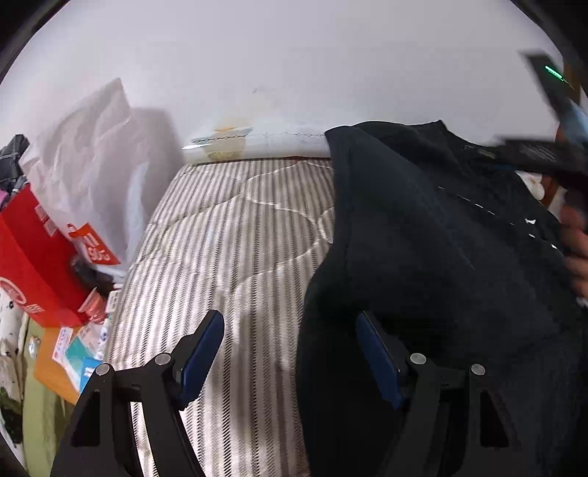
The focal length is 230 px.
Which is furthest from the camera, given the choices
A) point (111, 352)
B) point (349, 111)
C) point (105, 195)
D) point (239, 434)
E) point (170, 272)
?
point (349, 111)

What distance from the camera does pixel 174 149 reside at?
0.306m

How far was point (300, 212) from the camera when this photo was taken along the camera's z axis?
220 millimetres

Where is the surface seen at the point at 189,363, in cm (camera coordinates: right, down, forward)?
(-3.7, 4.4, 7.0)

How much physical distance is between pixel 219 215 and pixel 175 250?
57 mm

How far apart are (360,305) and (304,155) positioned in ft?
0.770

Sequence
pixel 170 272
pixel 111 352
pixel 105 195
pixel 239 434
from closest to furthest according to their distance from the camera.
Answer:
pixel 239 434, pixel 111 352, pixel 170 272, pixel 105 195

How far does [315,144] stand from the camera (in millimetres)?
282

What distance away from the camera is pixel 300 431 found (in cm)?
9.3

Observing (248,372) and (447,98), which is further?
(447,98)

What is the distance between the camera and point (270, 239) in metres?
0.194

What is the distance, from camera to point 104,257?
0.887 ft

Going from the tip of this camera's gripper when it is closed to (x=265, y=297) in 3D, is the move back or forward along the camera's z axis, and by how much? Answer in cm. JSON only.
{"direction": "forward", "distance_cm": 2.4}

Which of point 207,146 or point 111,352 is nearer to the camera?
point 111,352

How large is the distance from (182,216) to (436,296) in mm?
239

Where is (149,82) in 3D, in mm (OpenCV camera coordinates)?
(-221, -263, 228)

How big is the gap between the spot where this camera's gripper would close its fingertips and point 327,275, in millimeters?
32

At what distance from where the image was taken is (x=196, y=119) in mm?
289

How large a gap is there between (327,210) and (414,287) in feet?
0.399

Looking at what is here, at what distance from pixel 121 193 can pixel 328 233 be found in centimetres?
29.0

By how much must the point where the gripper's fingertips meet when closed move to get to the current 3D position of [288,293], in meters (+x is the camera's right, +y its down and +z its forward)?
(0.000, -0.002, 0.027)

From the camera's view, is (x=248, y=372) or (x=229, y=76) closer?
(x=248, y=372)

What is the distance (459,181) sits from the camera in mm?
249

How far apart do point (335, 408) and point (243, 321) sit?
0.081 metres

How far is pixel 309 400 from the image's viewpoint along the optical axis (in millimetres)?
102

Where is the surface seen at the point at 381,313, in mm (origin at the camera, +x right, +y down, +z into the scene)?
(56, 40, 123)

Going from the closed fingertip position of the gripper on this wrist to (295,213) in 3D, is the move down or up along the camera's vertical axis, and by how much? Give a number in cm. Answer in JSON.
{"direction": "up", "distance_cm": 6.8}
